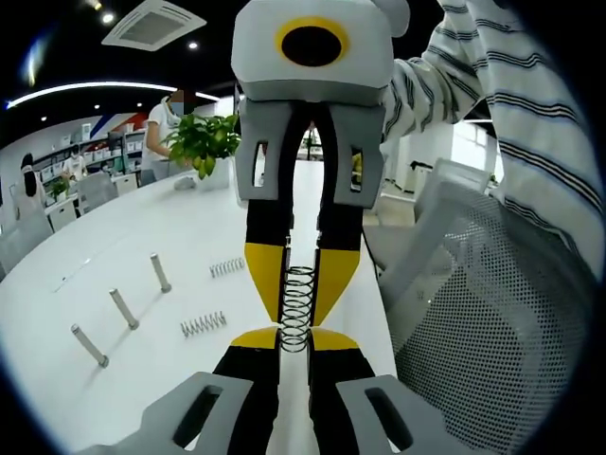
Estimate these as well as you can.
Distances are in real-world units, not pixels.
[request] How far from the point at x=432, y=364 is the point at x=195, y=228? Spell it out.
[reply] Forty-nine centimetres.
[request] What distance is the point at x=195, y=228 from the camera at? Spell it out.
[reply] Forty-two centimetres.
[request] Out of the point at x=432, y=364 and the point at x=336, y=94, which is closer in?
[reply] The point at x=336, y=94.
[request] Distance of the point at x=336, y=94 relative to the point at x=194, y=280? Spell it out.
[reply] Twenty-eight centimetres.
